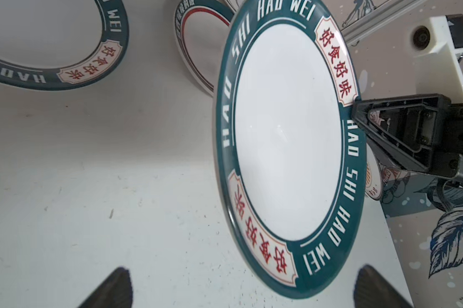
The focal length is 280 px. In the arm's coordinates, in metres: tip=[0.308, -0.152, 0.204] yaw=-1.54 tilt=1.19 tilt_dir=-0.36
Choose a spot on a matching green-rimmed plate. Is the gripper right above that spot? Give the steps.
Matching green-rimmed plate: pixel (289, 150)
Where the gripper would land: (61, 299)
Gap right in the image ~ 0.062 m
Gap up in the image ~ 0.074 m
Image right, in the arm's axes = (cos(yaw), sin(yaw)) = (cos(-1.54), sin(-1.54)) = (0.031, -1.000)
Image up, in the arm's axes = (-sin(yaw), cos(yaw)) = (1.000, 0.031)
Move = gap right * image right + gap up * image up = 0.062 * (0.031, -1.000) + 0.074 * (1.000, 0.031) = (0.076, -0.060) m
Goal = tip + move = (0.308, -0.152) + (0.076, -0.060) = (0.384, -0.212) m
Distance to move = sqrt(0.076**2 + (-0.060)**2) = 0.097 m
Lined up (within 0.02 m)? 0.097 >= 0.02, so no
